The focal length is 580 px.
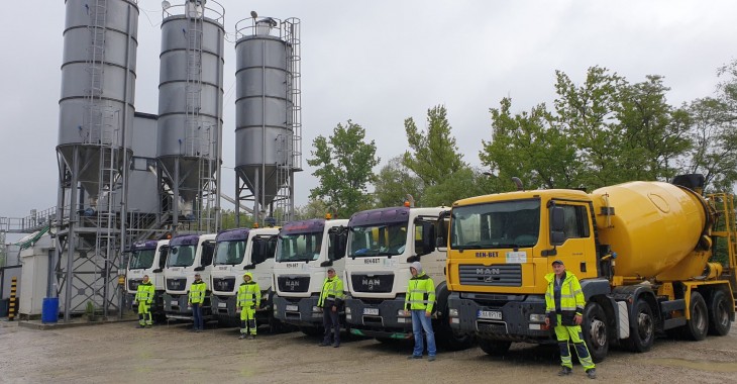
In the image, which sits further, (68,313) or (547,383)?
(68,313)

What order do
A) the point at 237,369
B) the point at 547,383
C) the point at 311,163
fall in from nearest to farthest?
the point at 547,383
the point at 237,369
the point at 311,163

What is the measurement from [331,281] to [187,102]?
15.6 meters

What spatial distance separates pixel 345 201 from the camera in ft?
110

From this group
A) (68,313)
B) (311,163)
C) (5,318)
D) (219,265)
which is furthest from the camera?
(311,163)

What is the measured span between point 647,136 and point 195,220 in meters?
20.4

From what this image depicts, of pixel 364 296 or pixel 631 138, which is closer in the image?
pixel 364 296

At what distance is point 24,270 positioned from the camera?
25.7 m

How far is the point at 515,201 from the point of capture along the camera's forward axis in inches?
384

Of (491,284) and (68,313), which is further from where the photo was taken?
(68,313)

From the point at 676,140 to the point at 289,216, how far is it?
1774 centimetres

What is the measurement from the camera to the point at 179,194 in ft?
88.1

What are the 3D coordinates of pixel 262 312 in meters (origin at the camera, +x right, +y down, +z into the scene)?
(-2.93, 3.35, 16.23)

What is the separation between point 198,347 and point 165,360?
204 centimetres

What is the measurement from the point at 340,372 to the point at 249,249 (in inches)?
286

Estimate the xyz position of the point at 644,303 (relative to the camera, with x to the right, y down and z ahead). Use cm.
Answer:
(516, 209, 1093)

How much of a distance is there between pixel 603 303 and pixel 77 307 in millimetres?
21487

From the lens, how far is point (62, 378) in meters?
10.5

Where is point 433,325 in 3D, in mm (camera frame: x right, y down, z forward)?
(1307, 2685, 11734)

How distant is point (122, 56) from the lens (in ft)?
78.0

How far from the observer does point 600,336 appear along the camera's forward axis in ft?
32.3

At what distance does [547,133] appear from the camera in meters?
24.8

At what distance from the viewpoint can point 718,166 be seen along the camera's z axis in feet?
87.8
